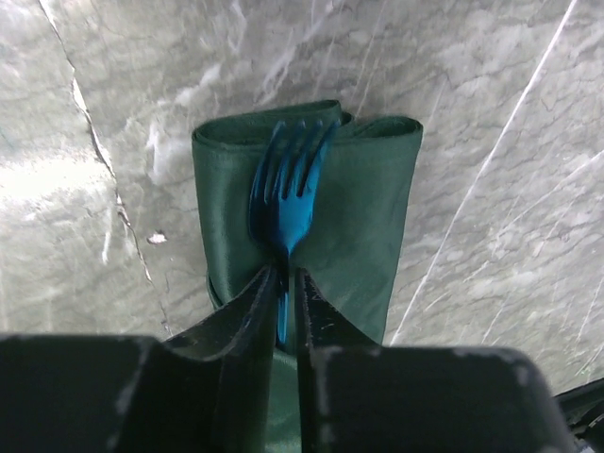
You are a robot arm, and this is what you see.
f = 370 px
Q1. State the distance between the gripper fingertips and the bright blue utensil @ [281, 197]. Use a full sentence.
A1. The gap from the gripper tips to the bright blue utensil @ [281, 197] is around 1.5 in.

